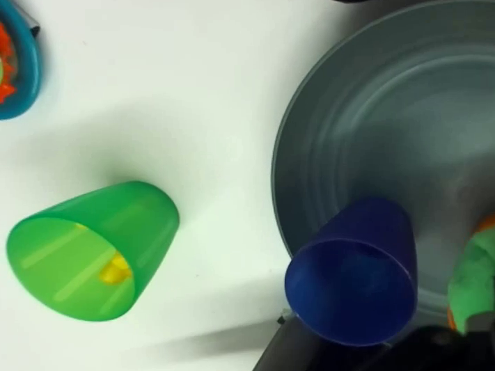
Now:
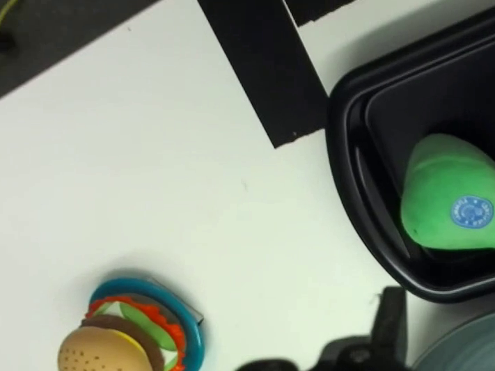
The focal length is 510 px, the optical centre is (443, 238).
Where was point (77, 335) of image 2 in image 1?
out of view
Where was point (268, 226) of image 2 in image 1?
out of view
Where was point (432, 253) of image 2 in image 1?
out of view
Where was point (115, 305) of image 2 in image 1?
out of view
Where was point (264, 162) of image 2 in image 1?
out of view
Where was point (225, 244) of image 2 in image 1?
out of view
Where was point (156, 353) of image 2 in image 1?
out of view
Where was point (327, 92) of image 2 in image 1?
out of view
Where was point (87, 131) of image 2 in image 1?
out of view
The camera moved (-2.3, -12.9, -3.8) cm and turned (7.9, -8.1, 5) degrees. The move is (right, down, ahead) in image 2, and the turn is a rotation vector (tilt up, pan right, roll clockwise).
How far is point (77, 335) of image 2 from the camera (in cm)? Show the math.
Same point in image 1: out of view, so can't triangulate
Depth ~ 35.7 cm
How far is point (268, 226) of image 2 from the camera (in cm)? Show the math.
Same point in image 1: out of view, so can't triangulate
Depth ~ 36.5 cm
